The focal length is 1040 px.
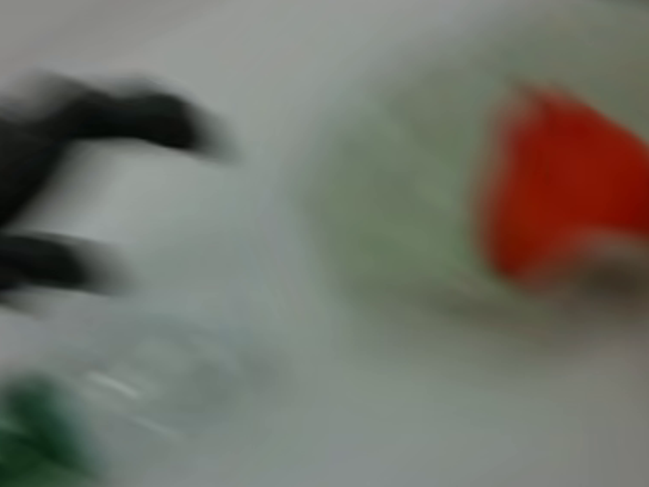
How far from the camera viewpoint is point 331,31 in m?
0.702

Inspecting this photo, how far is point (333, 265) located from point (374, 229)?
0.028 meters

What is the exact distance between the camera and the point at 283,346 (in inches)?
19.04

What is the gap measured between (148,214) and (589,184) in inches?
10.87

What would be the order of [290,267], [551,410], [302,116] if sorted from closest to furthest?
[551,410]
[290,267]
[302,116]

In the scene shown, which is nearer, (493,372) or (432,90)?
(493,372)

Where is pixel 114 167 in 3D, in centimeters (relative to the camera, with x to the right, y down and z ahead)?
(-13.2, -4.7, 66.0)

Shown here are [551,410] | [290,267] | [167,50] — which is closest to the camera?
[551,410]

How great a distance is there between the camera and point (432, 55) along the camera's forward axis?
62.7cm

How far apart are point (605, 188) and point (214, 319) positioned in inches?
7.87

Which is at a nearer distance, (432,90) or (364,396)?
(364,396)

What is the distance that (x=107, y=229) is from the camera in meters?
0.609

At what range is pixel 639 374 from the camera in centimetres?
40.5

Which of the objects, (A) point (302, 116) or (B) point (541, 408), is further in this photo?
(A) point (302, 116)

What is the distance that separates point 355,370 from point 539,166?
0.388 feet

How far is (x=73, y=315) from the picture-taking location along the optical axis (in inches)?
21.93

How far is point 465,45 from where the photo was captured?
0.616m

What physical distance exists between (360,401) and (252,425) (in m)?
0.050

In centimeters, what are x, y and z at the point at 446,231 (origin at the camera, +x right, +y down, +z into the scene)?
(5.9, -0.6, 50.5)

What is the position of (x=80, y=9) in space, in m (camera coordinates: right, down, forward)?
(-0.200, -0.191, 0.874)

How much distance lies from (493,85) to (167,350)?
23.2 cm

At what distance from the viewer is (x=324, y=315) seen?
1.609 feet

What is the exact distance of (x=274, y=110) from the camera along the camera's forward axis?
2.127 ft
